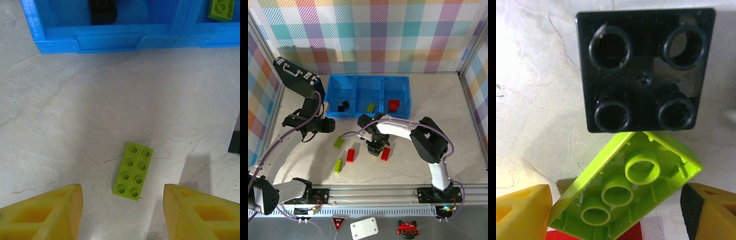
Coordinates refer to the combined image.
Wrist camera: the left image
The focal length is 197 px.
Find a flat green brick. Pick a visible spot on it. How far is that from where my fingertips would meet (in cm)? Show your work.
Where the fingertips would meet: pixel (122, 195), depth ≈ 9.3 cm
Flat green brick: pixel (133, 171), depth ≈ 22.9 cm
Forward = object depth − fingertip depth = 22.9 − 9.3 = 13.6 cm
Right of the fingertips ≈ 1.4 cm
Down from the fingertips ≈ 2.4 cm
Distance = √(forward² + right² + down²) = √(13.6² + 1.4² + 2.4²) = 13.9 cm
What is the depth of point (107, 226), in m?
0.239
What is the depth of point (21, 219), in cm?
6.6
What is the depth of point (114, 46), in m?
0.223
